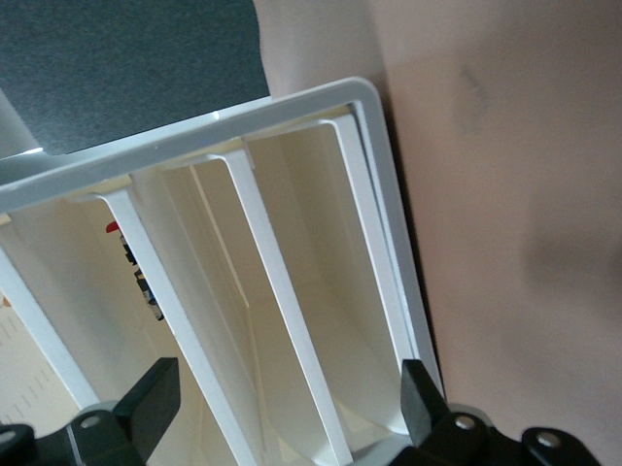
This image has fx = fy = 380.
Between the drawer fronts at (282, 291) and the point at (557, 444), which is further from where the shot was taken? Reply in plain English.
Comparing the drawer fronts at (282, 291) and the point at (557, 444), the more distant object is the drawer fronts at (282, 291).
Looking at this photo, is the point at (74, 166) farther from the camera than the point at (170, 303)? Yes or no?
No
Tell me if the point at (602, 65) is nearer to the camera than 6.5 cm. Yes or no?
No
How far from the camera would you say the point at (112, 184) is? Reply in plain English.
The image puts the point at (112, 184) at a depth of 19.9 cm.
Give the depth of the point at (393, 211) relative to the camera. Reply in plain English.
In this image, the depth of the point at (393, 211) is roughly 23.2 cm.
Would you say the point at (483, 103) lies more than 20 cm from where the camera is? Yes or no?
No
